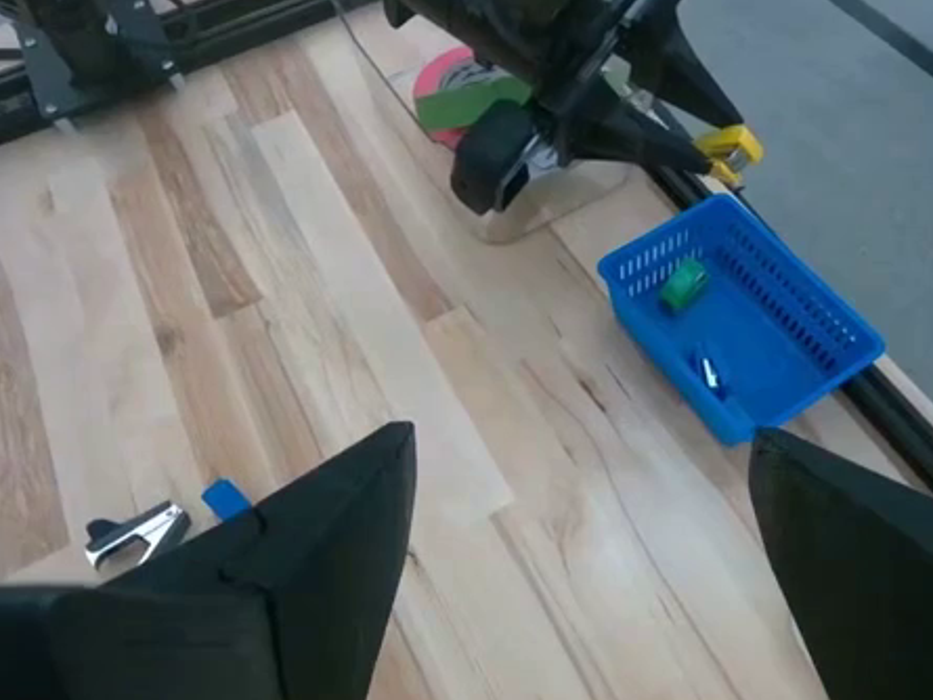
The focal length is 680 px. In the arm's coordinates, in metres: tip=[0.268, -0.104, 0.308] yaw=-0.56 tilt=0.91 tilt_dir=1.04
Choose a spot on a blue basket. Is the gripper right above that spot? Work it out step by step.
Blue basket: pixel (787, 342)
Spot straight below the gripper: (562, 665)
Offset right in the picture: about 0.162 m
Offset up in the picture: about 0.203 m
Picture right, in the arm's axes = (cos(yaw), sin(yaw)) = (cos(-0.56), sin(-0.56)) = (0.847, -0.531)
Picture up, in the arm's axes = (-sin(yaw), cos(yaw)) = (0.531, 0.847)
Move = offset right * picture right + offset up * picture up = 0.162 * (0.847, -0.531) + 0.203 * (0.531, 0.847) = (0.245, 0.086) m
Goal = tip + move = (0.268, -0.104) + (0.245, 0.086) = (0.513, -0.018) m
Distance to move = sqrt(0.245^2 + 0.086^2) = 0.260 m
Lined up (within 0.02 m)? 0.260 >= 0.02, so no
